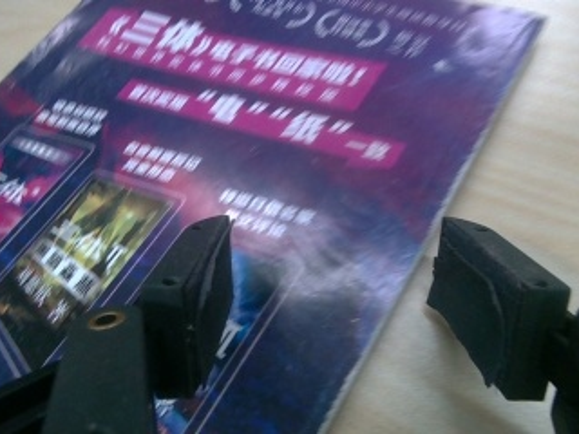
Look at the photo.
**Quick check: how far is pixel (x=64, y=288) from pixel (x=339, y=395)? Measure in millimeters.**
90

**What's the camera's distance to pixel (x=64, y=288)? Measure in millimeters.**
125

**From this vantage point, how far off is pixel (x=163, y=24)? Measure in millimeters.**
174

